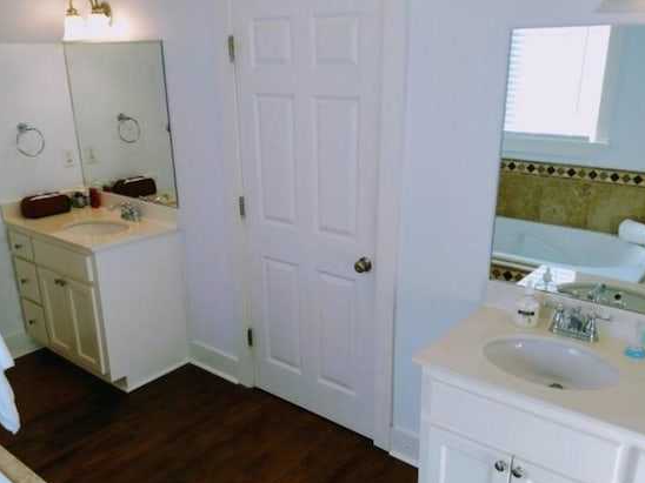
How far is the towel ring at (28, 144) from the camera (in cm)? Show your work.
Edges: (27, 123), (27, 157)
Actual span: about 19.3 cm
Span in the image = 157 - 123 = 34 px
Focal length: about 590 px
Distance = focal length * actual span / span in the image = 590 * 19.3 / 34 = 334.9 cm
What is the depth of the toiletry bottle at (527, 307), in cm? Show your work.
Edges: (530, 288), (523, 327)
Actual span: about 13.2 cm
Span in the image = sqrt((530 - 523)^2 + (327 - 288)^2) = 40 px
Distance = focal length * actual span / span in the image = 590 * 13.2 / 40 = 194.7 cm
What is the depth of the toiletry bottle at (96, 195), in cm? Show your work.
Edges: (94, 186), (96, 208)
Actual span: about 13.9 cm
Span in the image = sqrt((96 - 94)^2 + (208 - 186)^2) = 22 px
Distance = focal length * actual span / span in the image = 590 * 13.9 / 22 = 372.8 cm
